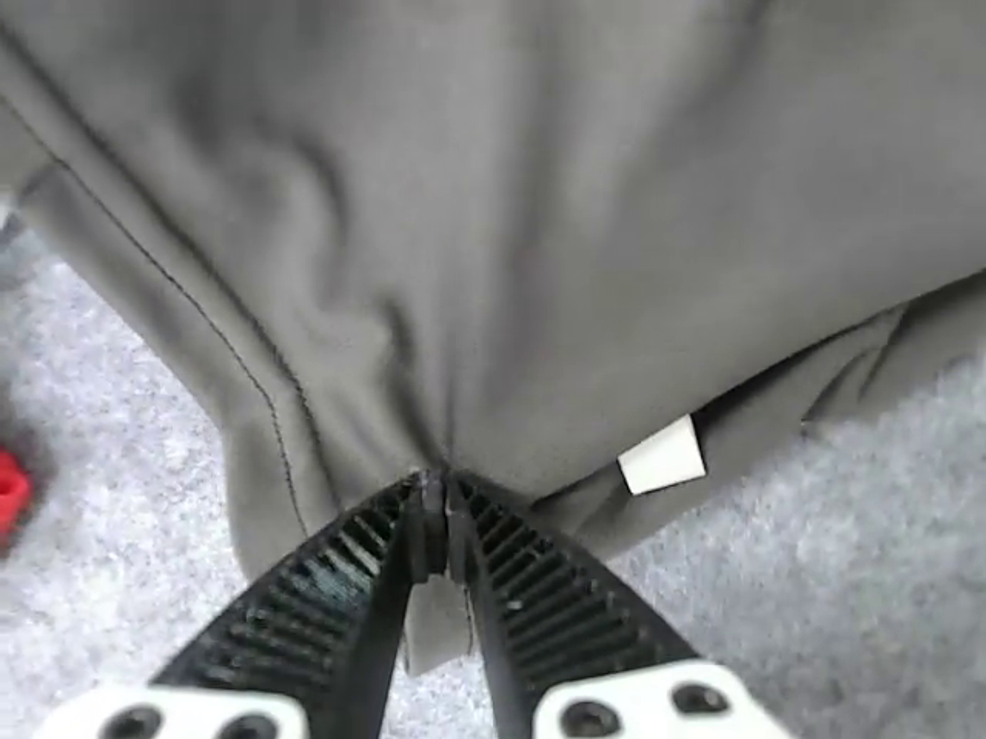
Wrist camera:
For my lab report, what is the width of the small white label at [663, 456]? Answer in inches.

0.4in

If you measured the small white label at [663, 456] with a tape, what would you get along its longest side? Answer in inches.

0.6in

